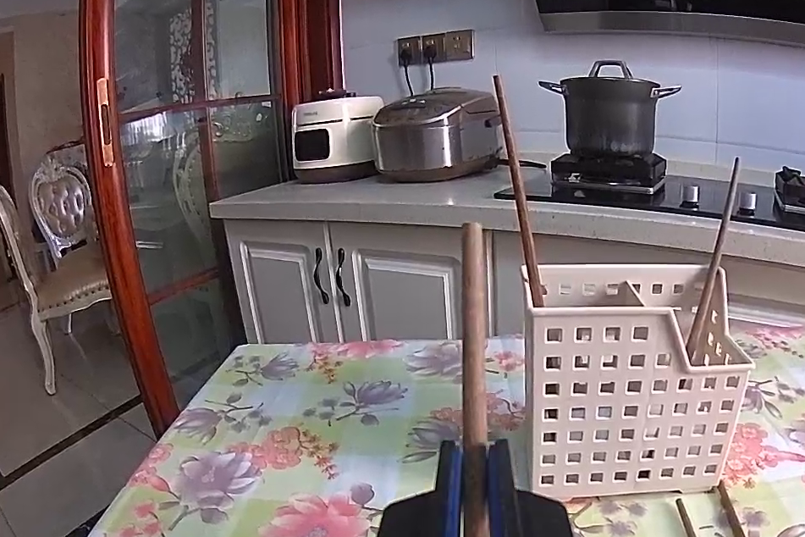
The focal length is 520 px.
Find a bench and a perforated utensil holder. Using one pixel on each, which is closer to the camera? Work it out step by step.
Bench: pixel (207, 451), depth ≈ 41.3 cm
Perforated utensil holder: pixel (631, 399), depth ≈ 31.2 cm
Depths: 31.2 < 41.3
Closer: perforated utensil holder
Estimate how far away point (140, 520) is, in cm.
32.6
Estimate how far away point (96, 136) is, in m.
0.96
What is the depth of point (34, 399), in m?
1.87
